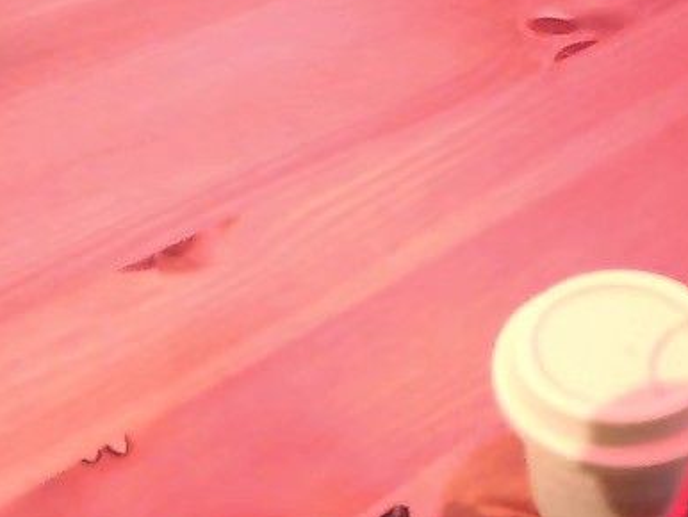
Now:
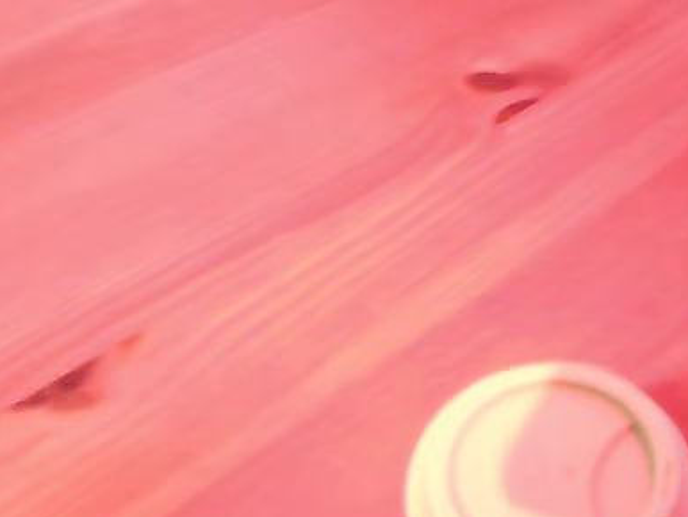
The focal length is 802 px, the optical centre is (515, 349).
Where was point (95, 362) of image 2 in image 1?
[197, 237]
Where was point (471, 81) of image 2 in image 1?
[534, 24]
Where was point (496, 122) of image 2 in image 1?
[557, 58]
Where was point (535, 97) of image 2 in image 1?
[594, 39]
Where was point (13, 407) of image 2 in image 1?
[127, 268]
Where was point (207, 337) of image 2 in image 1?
[297, 221]
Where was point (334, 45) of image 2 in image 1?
out of view
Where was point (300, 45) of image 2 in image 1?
out of view
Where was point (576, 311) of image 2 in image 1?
[633, 211]
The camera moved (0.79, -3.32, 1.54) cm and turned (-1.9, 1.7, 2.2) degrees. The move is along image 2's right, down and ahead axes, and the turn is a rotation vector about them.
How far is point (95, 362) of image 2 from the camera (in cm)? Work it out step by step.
In image 1: (197, 237)
Lens distortion: small
With the camera's turn undone = (197, 237) rotated by (1.9, -1.7, -2.2) degrees = (163, 221)
Disparity in y = 221 - 362 = -141 px
Pixels from centre = 221 - 349 = -128 px
Depth = (focal length * move down - pixels from centre * move ahead) / disparity = (802 * (-3.32) - (-128) * 1.54) / (-141) = (-2662.64 - (-197.12)) / (-141) = -2465.52 / (-141) = 17.5 cm
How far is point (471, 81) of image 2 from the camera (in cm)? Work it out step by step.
In image 1: (534, 24)
Lens distortion: small
With the camera's turn undone = (534, 24) rotated by (1.9, -1.7, -2.2) degrees = (497, -7)
Disparity in y = -7 - 81 = -88 px
Pixels from centre = -7 - 349 = -356 px
Depth = (focal length * move down - pixels from centre * move ahead) / disparity = (802 * (-3.32) - (-356) * 1.54) / (-88) = (-2662.64 - (-548.24)) / (-88) = -2114.4 / (-88) = 24.0 cm
